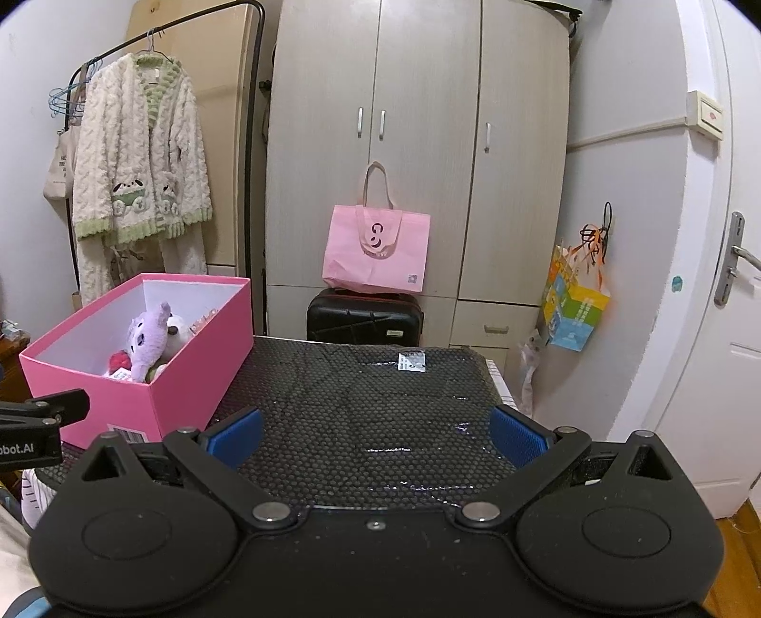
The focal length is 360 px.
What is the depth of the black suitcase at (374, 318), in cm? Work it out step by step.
Real size: about 35.3 cm
Edge pixels: (307, 314), (422, 322)
Size in the image = sqrt((422 - 307)^2 + (322 - 314)^2) = 115 px
Distance from the camera = focal length * real size / size in the image = 360 * 35.3 / 115 = 110.5 cm
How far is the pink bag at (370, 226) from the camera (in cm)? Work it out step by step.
Real size: about 30.9 cm
Edge pixels: (331, 222), (428, 234)
Size in the image = sqrt((428 - 331)^2 + (234 - 222)^2) = 98 px
Distance from the camera = focal length * real size / size in the image = 360 * 30.9 / 98 = 113.5 cm
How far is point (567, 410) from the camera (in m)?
0.969
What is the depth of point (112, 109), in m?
0.663
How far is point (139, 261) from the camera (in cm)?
127.4
